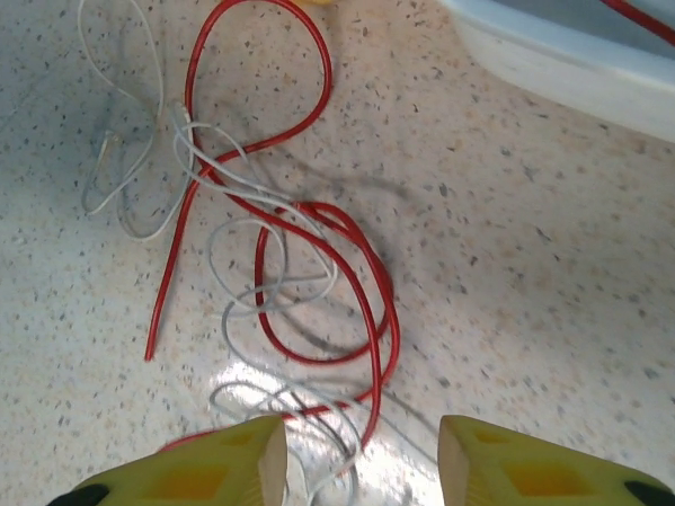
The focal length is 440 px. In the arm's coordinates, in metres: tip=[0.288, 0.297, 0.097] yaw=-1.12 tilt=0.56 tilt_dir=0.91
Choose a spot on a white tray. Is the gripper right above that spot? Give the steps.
White tray: at (573, 51)
Where the gripper would land: (418, 369)
Error right in the picture ~ 0.046 m
Error up in the picture ~ 0.083 m
Picture right, in the arm's axes = (cos(yaw), sin(yaw)) = (cos(-1.12), sin(-1.12)) = (0.436, -0.900)
Picture up, in the arm's axes = (-sin(yaw), cos(yaw)) = (0.900, 0.436)
Move = error right * picture right + error up * picture up = 0.046 * (0.436, -0.900) + 0.083 * (0.900, 0.436) = (0.095, -0.005) m
Goal = tip + move = (0.288, 0.297) + (0.095, -0.005) = (0.383, 0.292) m
Distance to move = sqrt(0.095**2 + (-0.005)**2) = 0.095 m
Lined up (within 0.02 m)? 0.095 >= 0.02, so no
